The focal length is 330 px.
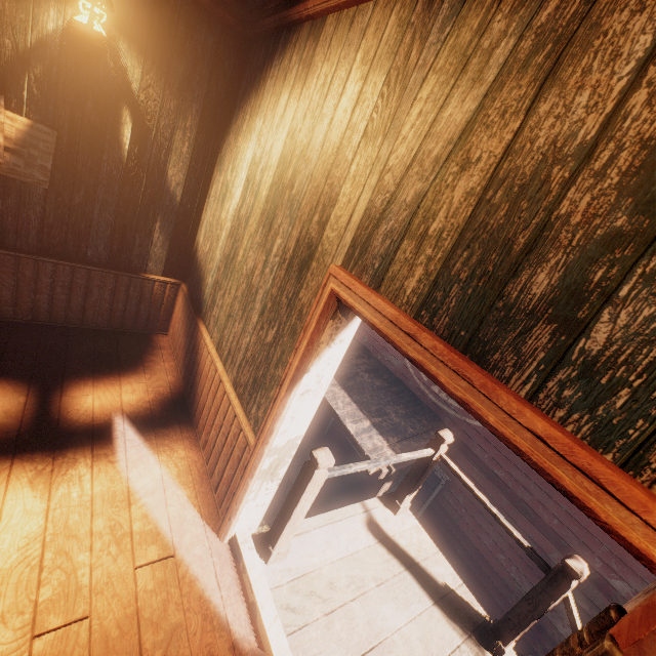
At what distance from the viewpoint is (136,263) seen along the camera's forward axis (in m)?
4.13

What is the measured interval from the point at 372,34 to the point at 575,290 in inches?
75.4

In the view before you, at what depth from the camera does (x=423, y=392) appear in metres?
8.02

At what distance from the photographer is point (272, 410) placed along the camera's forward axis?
2.18 meters

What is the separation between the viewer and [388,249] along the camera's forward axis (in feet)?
5.38

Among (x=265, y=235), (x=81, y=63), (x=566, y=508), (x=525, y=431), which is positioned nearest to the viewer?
(x=525, y=431)

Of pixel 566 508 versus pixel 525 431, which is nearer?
pixel 525 431

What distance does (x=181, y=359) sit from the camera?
4082 mm

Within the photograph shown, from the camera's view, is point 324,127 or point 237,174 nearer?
point 324,127

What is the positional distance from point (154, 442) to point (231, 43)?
418cm

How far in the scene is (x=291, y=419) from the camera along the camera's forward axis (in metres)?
2.22

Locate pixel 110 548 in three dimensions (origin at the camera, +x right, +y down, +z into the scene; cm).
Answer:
(-149, 151, 225)

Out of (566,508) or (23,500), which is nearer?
(23,500)

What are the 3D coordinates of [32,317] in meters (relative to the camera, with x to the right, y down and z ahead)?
(-3.46, -0.13, 3.83)

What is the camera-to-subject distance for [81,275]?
3863mm

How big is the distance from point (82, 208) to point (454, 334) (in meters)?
4.13

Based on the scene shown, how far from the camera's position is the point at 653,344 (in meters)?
0.87

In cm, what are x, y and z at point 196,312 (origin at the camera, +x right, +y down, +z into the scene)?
(-157, -19, 390)

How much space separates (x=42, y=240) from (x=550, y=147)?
15.0 ft

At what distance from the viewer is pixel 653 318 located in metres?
0.88

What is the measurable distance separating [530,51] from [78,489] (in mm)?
3696

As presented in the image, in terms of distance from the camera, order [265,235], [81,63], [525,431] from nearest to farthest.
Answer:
[525,431]
[265,235]
[81,63]

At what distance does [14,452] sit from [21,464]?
138mm
